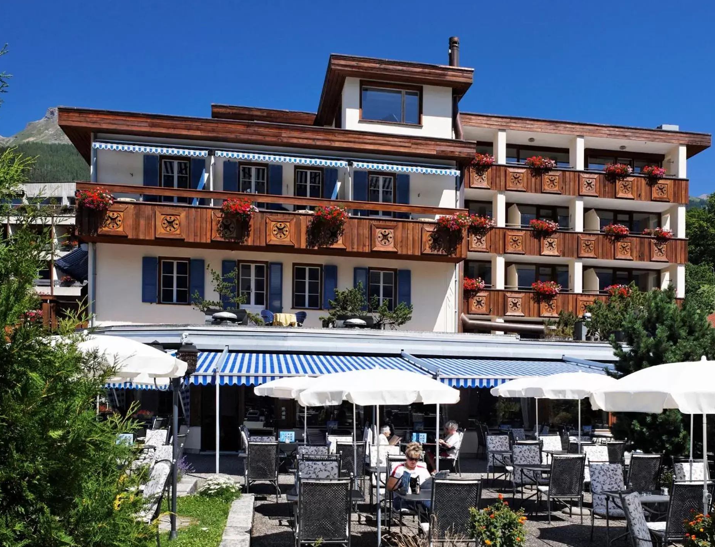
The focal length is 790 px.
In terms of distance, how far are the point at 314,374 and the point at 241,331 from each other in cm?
465

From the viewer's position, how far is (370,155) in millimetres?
25877

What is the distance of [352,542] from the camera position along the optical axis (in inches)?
412

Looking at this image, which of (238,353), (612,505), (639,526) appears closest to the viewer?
(639,526)

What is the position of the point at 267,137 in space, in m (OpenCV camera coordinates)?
(-2.80, -4.27, 24.87)

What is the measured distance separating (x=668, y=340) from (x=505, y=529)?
909 cm

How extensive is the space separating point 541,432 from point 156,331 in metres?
10.2

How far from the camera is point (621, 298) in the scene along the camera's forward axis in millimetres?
28846

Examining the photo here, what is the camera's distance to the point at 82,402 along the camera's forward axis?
433cm

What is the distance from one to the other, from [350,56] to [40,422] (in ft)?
78.6

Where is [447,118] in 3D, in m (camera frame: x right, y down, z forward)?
(3.13, -5.41, 27.73)

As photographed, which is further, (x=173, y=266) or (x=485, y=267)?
(x=485, y=267)

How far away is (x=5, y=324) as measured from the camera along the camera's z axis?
4143mm

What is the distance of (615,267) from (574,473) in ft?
79.9

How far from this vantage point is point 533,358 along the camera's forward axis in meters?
21.9

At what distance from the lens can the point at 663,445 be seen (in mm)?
14256

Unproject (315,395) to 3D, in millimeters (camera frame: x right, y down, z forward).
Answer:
(-619, 1799, 11718)

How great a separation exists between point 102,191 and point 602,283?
21.9 m

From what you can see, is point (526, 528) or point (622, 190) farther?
point (622, 190)

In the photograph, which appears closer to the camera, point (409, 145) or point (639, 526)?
point (639, 526)

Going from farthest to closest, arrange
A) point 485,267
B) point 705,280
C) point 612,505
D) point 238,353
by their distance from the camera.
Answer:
point 705,280, point 485,267, point 238,353, point 612,505

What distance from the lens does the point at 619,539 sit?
10.9 meters

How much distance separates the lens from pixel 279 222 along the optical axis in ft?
77.9
